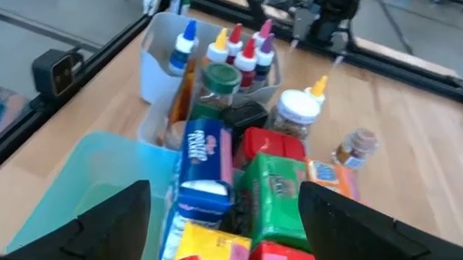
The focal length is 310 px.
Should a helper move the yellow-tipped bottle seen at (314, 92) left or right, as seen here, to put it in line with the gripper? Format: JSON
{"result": "left"}
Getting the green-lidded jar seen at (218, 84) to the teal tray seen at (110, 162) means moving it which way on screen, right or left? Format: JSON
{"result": "left"}
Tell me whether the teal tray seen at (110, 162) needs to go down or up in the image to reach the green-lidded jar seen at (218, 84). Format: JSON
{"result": "up"}
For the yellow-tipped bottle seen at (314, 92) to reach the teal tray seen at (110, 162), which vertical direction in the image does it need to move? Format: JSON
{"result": "down"}
